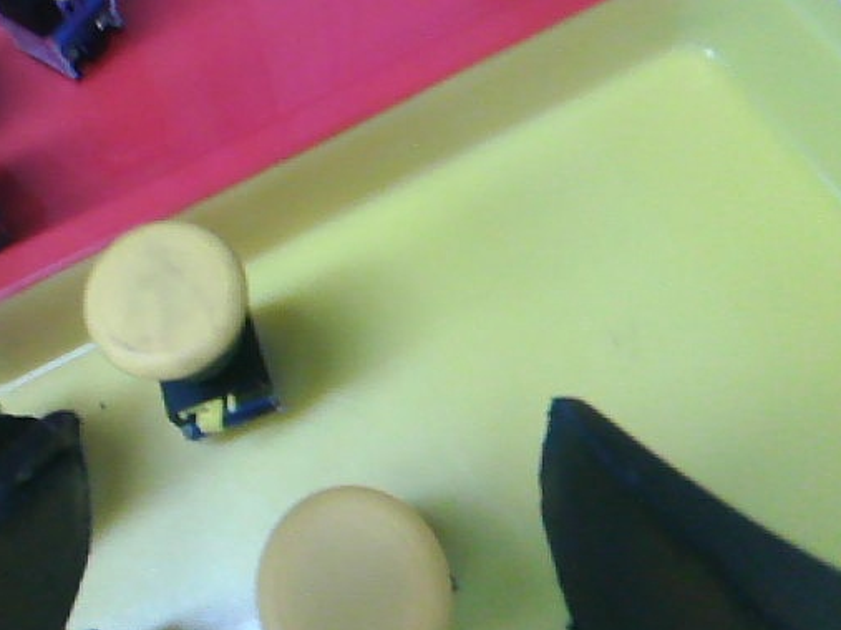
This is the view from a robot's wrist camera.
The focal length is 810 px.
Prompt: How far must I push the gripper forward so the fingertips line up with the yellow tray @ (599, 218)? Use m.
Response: 0.153 meters

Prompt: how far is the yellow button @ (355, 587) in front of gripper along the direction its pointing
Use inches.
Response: 1.1 inches

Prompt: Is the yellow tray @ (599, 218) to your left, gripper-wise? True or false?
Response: false

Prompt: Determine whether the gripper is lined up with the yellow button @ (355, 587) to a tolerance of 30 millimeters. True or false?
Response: false

